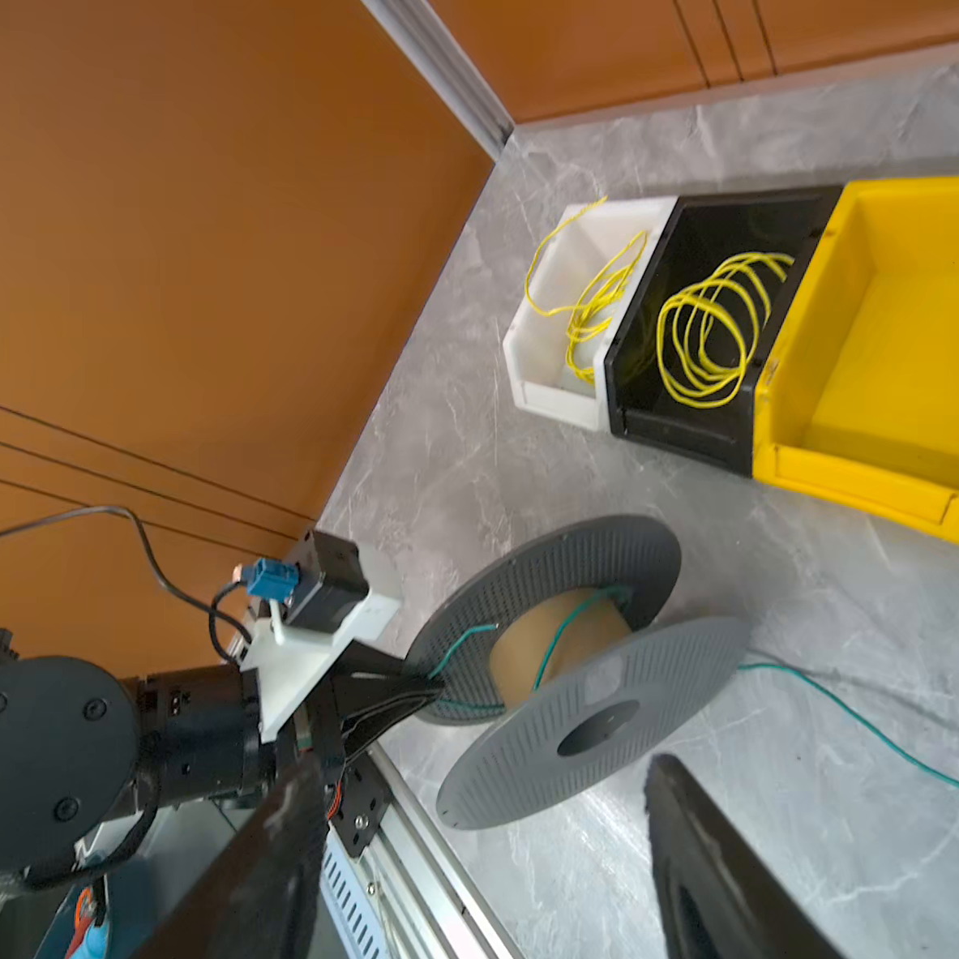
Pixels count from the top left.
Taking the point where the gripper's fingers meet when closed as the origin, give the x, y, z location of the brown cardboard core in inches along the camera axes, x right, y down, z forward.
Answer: (1.2, 1.1, 8.5)
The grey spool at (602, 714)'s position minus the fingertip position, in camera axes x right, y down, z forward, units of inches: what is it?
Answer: (2.6, 3.0, 8.1)
